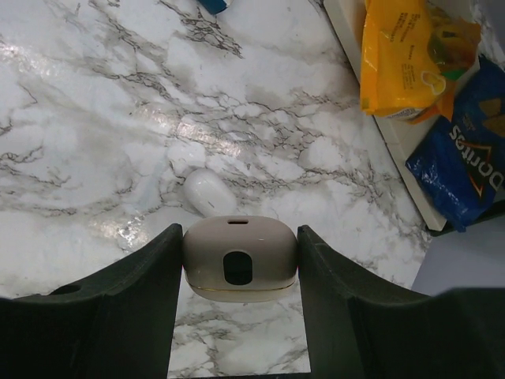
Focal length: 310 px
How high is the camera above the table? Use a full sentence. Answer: The lens's height over the table is 0.305 m.
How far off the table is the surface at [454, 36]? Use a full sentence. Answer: The surface at [454, 36] is 0.094 m above the table.
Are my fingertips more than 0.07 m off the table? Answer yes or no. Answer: yes
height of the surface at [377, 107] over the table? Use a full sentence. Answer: The surface at [377, 107] is 0.077 m above the table.
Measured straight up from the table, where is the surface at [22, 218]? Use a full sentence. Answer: Relative to the table, the height of the surface at [22, 218] is 0.000 m.
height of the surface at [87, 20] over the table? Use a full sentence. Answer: The surface at [87, 20] is 0.000 m above the table.
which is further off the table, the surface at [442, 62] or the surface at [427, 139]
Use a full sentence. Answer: The one that's higher is the surface at [442, 62].
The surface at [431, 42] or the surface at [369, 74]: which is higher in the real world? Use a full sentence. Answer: Of the surface at [431, 42] and the surface at [369, 74], the surface at [431, 42] is higher.
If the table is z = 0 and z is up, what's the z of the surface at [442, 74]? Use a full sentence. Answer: The surface at [442, 74] is 0.104 m above the table.
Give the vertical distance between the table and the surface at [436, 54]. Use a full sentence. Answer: Measured up from the table, the surface at [436, 54] is at 0.094 m.
